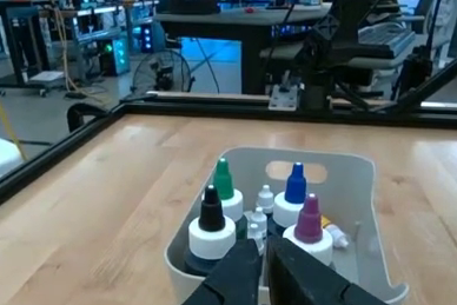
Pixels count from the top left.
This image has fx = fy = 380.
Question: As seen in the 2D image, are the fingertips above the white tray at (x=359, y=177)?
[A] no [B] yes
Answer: A

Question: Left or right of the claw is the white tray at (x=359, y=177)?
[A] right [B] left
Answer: A

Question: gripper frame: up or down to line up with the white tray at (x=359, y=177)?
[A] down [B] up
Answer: A

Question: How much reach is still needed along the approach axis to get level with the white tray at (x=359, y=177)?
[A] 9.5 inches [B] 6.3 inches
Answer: A

